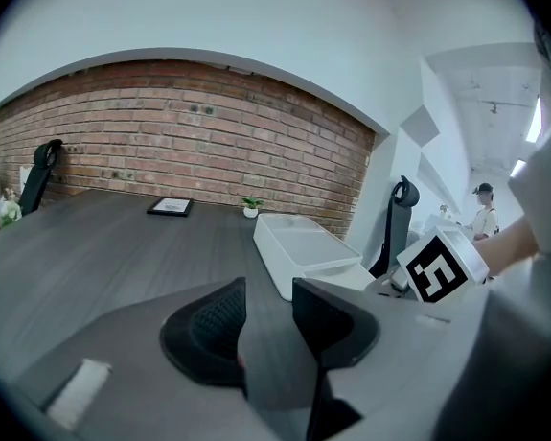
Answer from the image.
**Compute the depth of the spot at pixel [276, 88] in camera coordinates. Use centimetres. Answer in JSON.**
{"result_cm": 55.6}

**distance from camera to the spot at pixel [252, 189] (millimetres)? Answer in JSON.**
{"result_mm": 728}

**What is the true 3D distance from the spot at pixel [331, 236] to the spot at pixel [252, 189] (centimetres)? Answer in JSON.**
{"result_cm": 47.2}

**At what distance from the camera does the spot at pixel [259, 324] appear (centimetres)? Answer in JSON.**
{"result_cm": 20.5}

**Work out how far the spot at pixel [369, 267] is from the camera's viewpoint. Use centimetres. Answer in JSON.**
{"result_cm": 98.5}

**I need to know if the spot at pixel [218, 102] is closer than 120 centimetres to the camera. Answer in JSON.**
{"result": true}

